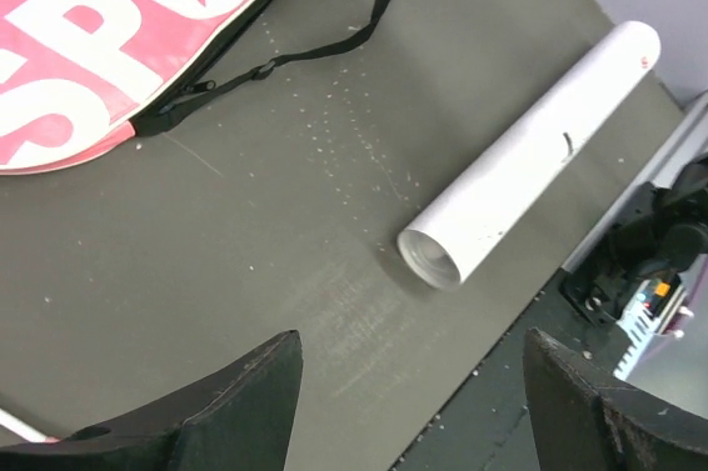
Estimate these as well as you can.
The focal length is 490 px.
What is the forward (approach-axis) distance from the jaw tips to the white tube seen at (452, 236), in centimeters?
19.5 cm forward.
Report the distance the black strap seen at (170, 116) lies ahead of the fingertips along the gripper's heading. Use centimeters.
It's 25.0 cm.
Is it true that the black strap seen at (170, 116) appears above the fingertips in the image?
Yes.
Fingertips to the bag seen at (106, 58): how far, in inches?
Distance is 13.8 in.
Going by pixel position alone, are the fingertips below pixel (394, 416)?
No.
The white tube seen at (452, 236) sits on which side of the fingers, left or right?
Should be right.
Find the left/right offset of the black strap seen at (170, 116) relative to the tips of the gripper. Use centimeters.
I'd say 18.3 cm to the left.
